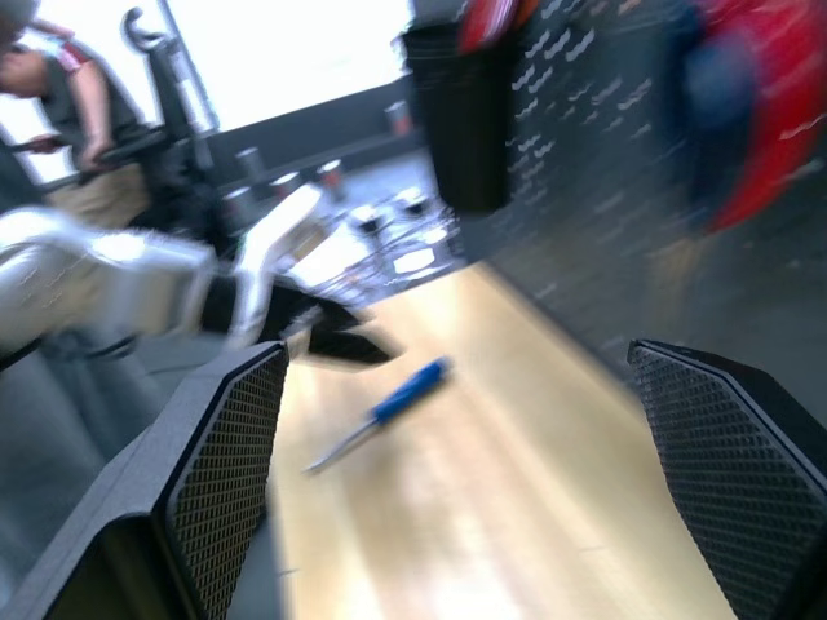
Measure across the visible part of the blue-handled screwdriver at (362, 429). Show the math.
Real size ≈ 15.3 cm
Edge pixels: (307, 472), (448, 362)
Size in pixels = √((448 − 307)² + (472 − 362)²) = 179 px
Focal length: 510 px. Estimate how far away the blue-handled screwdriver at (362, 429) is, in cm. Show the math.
Depth = focal length × real size / size in pixels = 510 × 15.3 / 179 = 43.6 cm
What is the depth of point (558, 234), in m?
0.400
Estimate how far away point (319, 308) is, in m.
0.358
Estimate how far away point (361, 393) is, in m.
0.479
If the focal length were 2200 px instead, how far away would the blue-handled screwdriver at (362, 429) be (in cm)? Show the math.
Depth = focal length × real size / size in pixels = 2200 × 15.3 / 179 = 188.0 cm
